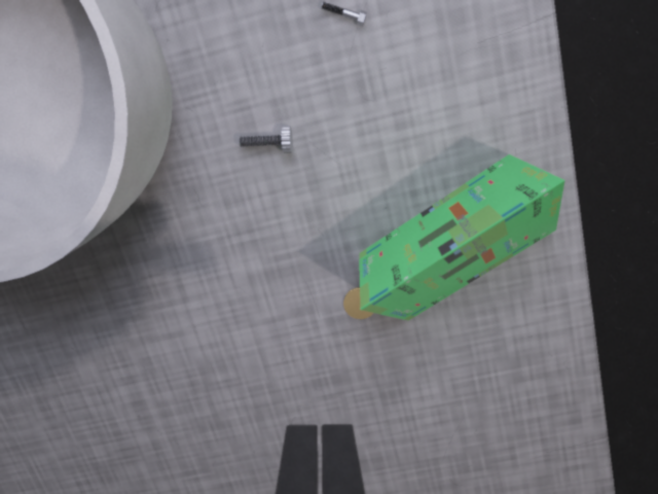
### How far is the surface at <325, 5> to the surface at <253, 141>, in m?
~0.077 m

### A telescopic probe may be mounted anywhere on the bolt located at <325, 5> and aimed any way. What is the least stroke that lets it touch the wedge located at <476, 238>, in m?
~0.099 m

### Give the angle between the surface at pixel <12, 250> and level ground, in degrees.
~87°

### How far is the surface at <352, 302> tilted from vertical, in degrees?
~90°

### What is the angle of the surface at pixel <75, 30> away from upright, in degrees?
~90°

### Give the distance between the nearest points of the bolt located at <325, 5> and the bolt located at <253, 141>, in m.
~0.059 m

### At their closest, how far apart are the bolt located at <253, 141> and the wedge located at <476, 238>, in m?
~0.069 m

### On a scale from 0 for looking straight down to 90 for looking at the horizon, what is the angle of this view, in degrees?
~18°

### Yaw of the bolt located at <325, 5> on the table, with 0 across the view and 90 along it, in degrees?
~17°

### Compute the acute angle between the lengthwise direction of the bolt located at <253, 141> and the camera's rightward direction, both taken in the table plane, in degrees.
~2°

